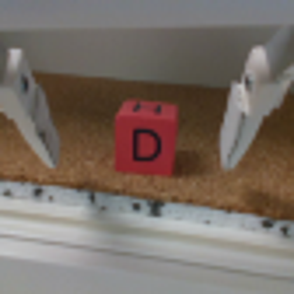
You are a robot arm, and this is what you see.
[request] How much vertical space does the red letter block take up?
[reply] It stands 4.6 centimeters high.
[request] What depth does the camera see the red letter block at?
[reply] The red letter block sits about 20.5 centimeters away.
